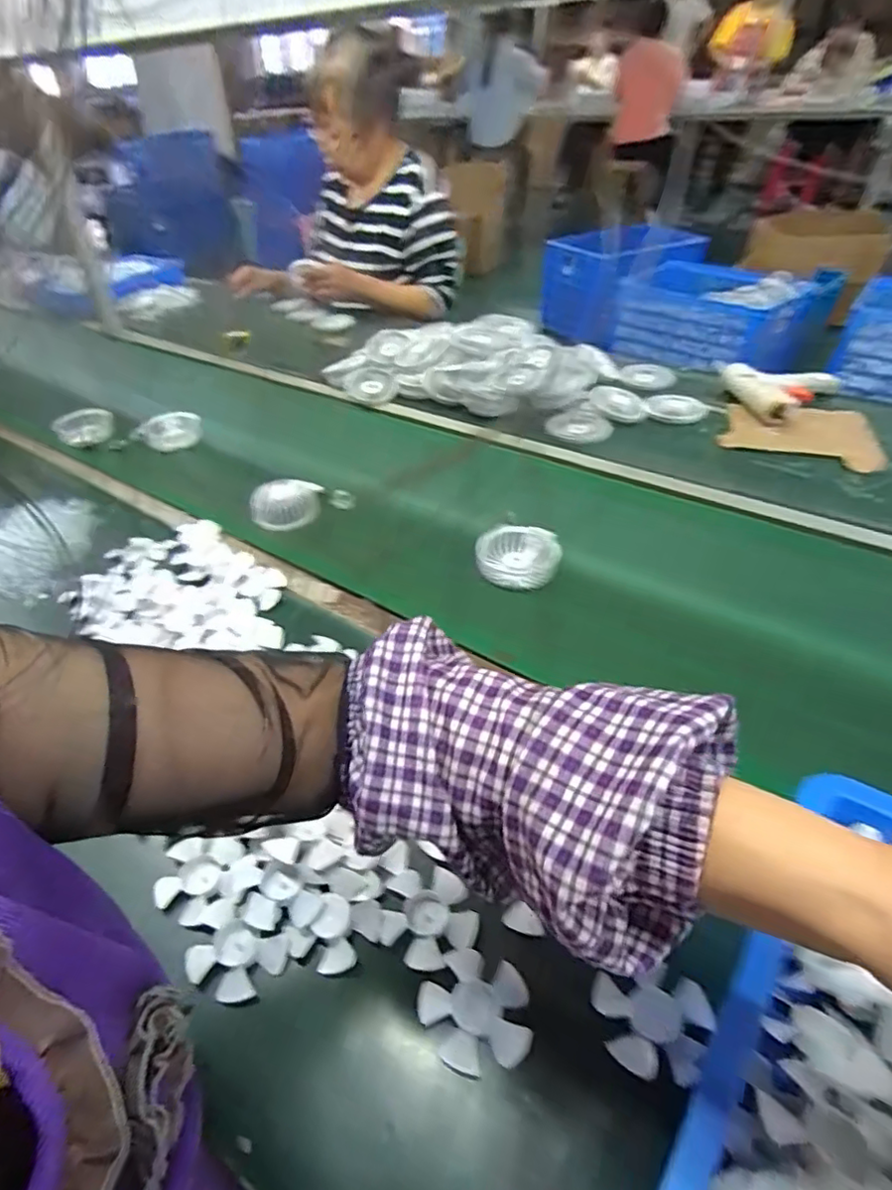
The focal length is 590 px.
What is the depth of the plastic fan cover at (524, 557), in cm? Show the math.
Edge pixels: (474, 556), (562, 556)
True span ≈ 10.5 cm
Apparent span = 562 - 474 = 88 px
Depth = focal length × true span / apparent span = 590 × 10.5 / 88 = 70.4 cm
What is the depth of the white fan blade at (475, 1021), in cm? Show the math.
Edge pixels: (474, 949), (474, 1079)
True span ≈ 8.6 cm
Apparent span = 1079 - 949 = 130 px
Depth = focal length × true span / apparent span = 590 × 8.6 / 130 = 39.0 cm
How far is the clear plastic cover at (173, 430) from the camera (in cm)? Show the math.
Edge pixels: (137, 436), (202, 422)
True span ≈ 11.4 cm
Apparent span = √((202 - 137)² + (436 - 422)²) = 66 px
Depth = focal length × true span / apparent span = 590 × 11.4 / 66 = 101.9 cm
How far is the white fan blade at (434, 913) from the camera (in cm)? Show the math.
Edge pixels: (434, 866), (434, 972)
True span ≈ 7.8 cm
Apparent span = 972 - 866 = 106 px
Depth = focal length × true span / apparent span = 590 × 7.8 / 106 = 43.4 cm
